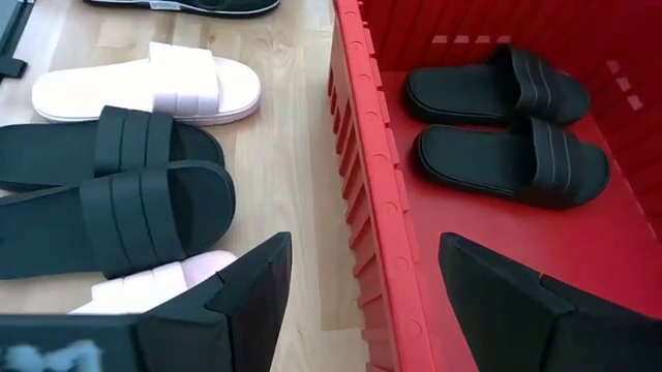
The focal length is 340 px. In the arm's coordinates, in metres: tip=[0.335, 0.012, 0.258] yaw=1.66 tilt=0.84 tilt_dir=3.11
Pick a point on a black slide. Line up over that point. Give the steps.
Black slide: at (118, 225)
Where the gripper would land: (308, 322)
Gap right in the picture ≈ -0.169 m
Gap up in the picture ≈ 0.065 m
Picture right, in the arm's axes = (cos(yaw), sin(yaw)) = (cos(1.66), sin(1.66)) = (-0.089, 0.996)
Picture up, in the arm's axes = (-sin(yaw), cos(yaw)) = (-0.996, -0.089)
Move = gap right · picture right + gap up · picture up = -0.169 · (-0.089, 0.996) + 0.065 · (-0.996, -0.089) = (-0.050, -0.174) m
New position = tip + move = (0.335, 0.012) + (-0.050, -0.174) = (0.285, -0.162) m
Distance to move = √((-0.050)² + (-0.174)²) = 0.181 m
Already lined up (within 0.02 m)? 0.181 ≥ 0.02, so no
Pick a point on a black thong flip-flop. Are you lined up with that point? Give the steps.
Black thong flip-flop: at (507, 88)
Where the gripper would land: (308, 322)
Gap right in the picture ≈ 0.258 m
Gap up in the picture ≈ 0.298 m
Picture right, in the arm's axes = (cos(yaw), sin(yaw)) = (cos(1.66), sin(1.66)) = (-0.089, 0.996)
Picture up, in the arm's axes = (-sin(yaw), cos(yaw)) = (-0.996, -0.089)
Move = gap right · picture right + gap up · picture up = 0.258 · (-0.089, 0.996) + 0.298 · (-0.996, -0.089) = (-0.320, 0.230) m
New position = tip + move = (0.335, 0.012) + (-0.320, 0.230) = (0.015, 0.242) m
Distance to move = √((-0.320)² + 0.230²) = 0.394 m
Lined up (within 0.02 m)? 0.394 ≥ 0.02, so no
